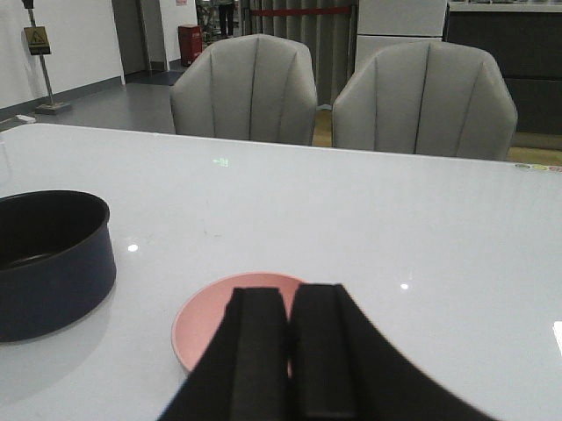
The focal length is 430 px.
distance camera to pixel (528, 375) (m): 0.372
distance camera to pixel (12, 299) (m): 0.387
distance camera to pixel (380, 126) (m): 1.229
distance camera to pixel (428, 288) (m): 0.480
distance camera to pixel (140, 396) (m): 0.360
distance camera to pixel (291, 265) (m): 0.525
